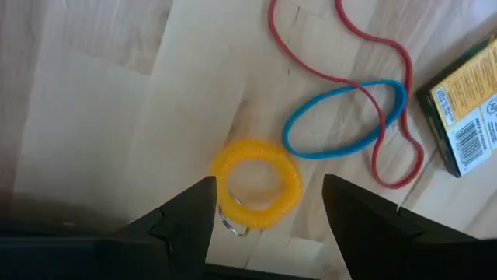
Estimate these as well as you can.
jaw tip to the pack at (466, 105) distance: 0.12 m
